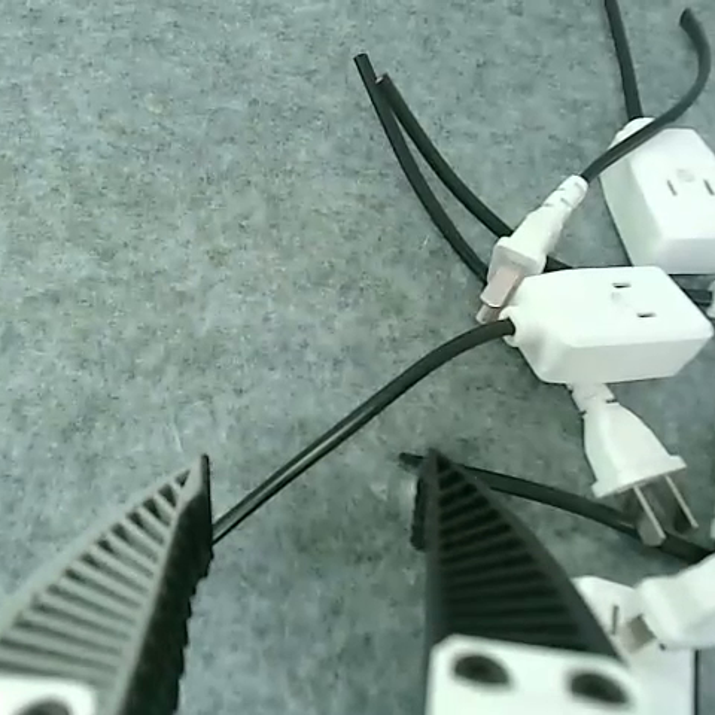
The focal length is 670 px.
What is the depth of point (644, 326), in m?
0.18
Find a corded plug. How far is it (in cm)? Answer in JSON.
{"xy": [678, 212], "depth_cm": 20.3}
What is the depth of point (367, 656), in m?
0.17
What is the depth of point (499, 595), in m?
0.08
